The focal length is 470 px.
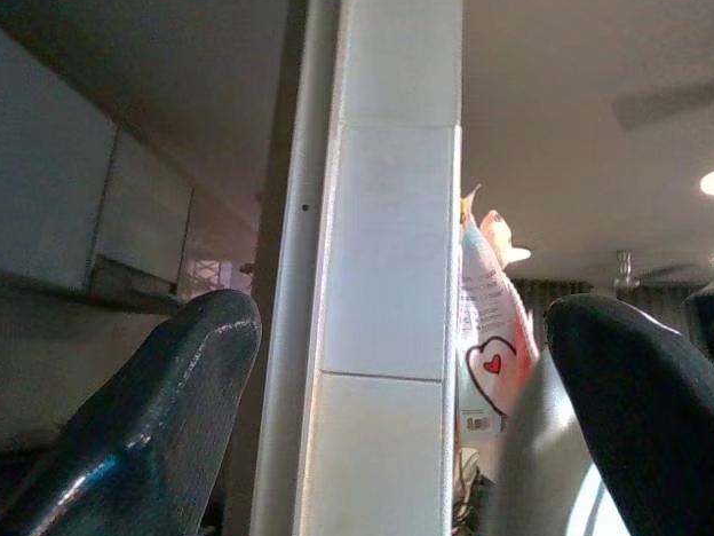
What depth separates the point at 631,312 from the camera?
0.270 ft

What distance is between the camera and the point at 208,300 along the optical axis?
0.291ft

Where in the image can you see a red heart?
(493, 363)

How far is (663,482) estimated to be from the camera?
0.063m

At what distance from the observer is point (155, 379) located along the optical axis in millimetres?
64

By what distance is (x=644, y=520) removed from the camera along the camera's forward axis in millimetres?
68

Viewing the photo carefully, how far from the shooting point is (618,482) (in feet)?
0.240

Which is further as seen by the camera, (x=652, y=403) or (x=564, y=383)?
(x=564, y=383)

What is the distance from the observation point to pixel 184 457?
6.5 centimetres

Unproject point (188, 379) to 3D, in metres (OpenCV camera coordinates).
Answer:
(-0.024, 0.016, 0.067)

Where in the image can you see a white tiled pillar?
(383, 281)

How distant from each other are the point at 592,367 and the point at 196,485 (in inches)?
2.76

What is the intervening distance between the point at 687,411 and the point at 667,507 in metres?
0.014

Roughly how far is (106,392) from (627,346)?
0.080 metres

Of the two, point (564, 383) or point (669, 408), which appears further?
point (564, 383)

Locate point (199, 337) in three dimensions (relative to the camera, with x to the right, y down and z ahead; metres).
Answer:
(-0.025, 0.011, 0.075)

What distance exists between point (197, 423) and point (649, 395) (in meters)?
0.068

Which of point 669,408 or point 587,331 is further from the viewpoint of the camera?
point 587,331

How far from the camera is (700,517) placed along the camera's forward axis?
0.200ft
